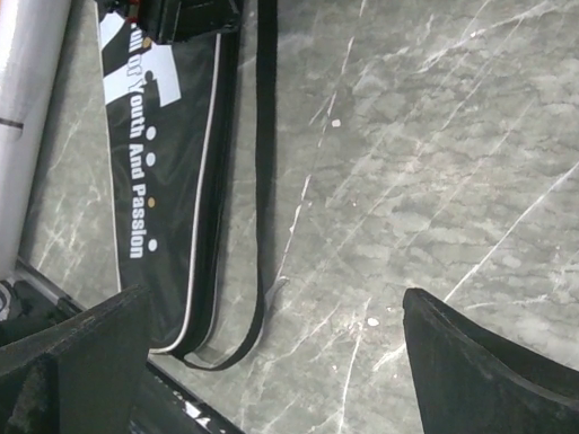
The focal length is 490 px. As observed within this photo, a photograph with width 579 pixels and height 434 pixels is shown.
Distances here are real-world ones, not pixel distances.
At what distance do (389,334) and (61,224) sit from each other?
40.5 cm

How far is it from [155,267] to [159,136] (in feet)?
0.384

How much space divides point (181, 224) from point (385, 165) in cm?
18.2

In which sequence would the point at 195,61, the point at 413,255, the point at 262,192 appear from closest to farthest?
1. the point at 413,255
2. the point at 262,192
3. the point at 195,61

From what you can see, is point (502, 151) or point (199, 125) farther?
point (199, 125)

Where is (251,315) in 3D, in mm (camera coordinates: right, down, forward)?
(-31, 79, 392)

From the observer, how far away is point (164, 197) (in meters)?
0.435

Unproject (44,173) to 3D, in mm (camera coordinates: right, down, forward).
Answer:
(-288, -51, 578)

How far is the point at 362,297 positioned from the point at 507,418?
10.41 inches

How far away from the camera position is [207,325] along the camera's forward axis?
0.408 m

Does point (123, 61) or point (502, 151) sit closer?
point (502, 151)

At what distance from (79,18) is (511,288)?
520mm

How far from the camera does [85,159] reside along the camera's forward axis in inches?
20.97

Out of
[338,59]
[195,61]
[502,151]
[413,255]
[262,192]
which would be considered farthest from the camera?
[195,61]

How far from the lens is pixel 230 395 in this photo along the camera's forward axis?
0.401m

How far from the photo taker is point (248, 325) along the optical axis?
1.289 feet

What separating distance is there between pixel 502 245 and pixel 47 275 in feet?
1.625

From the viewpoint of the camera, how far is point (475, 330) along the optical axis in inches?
4.02

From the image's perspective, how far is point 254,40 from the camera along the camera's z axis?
40.2 cm

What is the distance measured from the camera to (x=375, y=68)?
0.340 m

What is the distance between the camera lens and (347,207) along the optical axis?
1.140 ft

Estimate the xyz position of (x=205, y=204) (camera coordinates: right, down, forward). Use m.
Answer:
(-0.068, -0.010, 0.402)

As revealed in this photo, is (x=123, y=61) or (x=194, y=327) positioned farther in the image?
(x=123, y=61)
